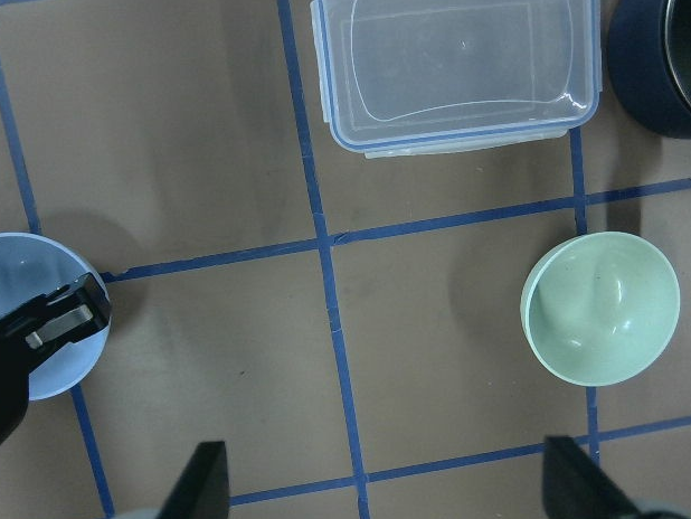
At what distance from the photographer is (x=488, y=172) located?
464 millimetres

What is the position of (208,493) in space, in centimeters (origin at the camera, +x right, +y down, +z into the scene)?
(-3.3, 5.7, 12.5)

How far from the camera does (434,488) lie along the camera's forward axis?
0.52 m

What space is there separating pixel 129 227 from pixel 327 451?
0.28m

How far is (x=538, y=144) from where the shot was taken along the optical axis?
462mm

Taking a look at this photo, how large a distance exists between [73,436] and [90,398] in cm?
4.2

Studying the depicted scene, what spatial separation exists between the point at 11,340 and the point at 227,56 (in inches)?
10.62

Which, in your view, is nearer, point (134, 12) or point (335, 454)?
point (134, 12)

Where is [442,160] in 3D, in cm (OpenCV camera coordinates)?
(8.5, -8.7, 46.0)

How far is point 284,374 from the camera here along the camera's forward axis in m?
0.48

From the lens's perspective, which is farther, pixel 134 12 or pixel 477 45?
pixel 134 12

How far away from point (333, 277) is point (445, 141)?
162 millimetres

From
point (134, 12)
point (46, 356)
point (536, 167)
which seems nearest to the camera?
point (46, 356)

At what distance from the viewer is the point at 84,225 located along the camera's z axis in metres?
0.45

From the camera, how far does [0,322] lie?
33.4cm

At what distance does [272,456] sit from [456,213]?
11.42 inches

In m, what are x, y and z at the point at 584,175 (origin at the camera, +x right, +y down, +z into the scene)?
(0.215, -0.076, 0.470)

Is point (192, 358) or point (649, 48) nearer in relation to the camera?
point (649, 48)

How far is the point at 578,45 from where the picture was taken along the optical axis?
37.0 centimetres

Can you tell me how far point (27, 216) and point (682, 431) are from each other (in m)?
0.65

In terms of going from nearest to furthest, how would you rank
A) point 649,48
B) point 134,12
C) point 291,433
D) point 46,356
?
point 46,356, point 649,48, point 134,12, point 291,433

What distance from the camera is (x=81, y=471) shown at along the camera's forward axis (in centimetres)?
48.9

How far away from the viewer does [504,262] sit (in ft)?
1.57
